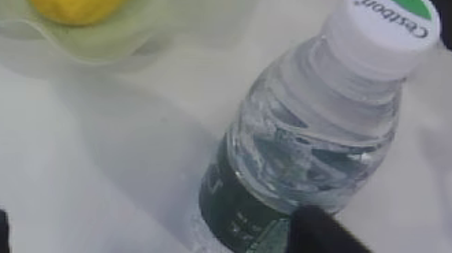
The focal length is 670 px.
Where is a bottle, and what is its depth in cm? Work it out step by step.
Location: (312, 133)
Endpoints: (262, 74), (372, 172)
Span in the image = sqrt((372 - 262)**2 + (172 - 74)**2) = 147 px
Actual span ~ 5.6 cm
Distance = focal length * actual span / span in the image = 670 * 5.6 / 147 = 25.5 cm
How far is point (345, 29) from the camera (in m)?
0.21
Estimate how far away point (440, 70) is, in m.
0.44
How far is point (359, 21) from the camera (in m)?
0.21
